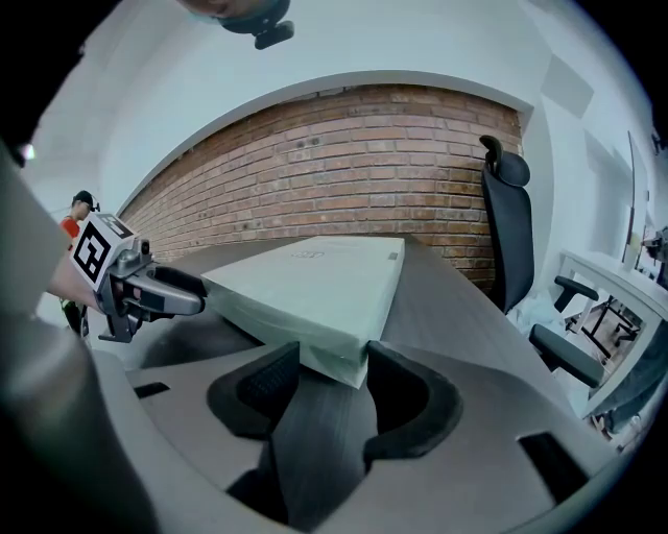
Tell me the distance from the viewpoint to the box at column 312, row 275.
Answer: 6.7 inches
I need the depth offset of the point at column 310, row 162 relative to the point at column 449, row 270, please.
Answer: 13.6 inches
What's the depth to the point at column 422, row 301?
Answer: 8.6 inches
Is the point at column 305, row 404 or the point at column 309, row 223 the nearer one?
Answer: The point at column 305, row 404
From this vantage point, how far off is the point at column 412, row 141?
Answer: 20.8 inches
